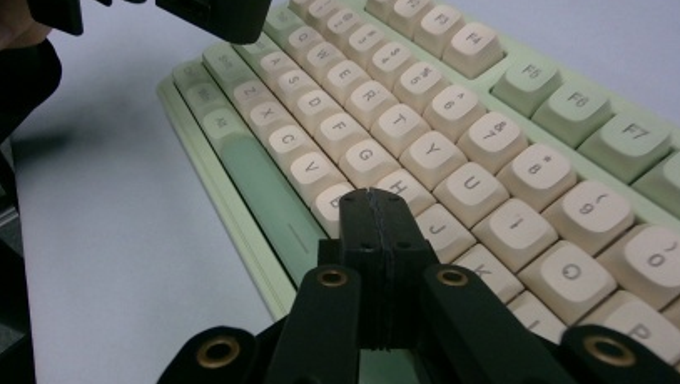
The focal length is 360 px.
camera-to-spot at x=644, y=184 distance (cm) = 10.7
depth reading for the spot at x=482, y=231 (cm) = 11.3
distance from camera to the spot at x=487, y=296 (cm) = 6.2
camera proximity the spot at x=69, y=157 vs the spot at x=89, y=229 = spot at x=89, y=229
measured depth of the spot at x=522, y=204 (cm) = 11.1
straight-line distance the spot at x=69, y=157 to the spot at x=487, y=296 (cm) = 24.0
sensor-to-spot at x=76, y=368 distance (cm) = 14.1
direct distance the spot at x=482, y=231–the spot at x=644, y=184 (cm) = 4.8
